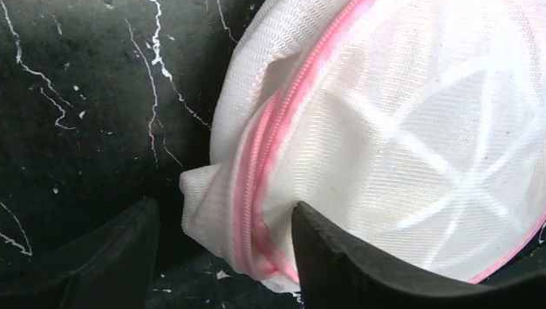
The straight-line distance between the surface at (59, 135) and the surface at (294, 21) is 8.7 cm.
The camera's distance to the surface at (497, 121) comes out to 14.9 cm.
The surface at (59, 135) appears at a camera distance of 12.3 cm.
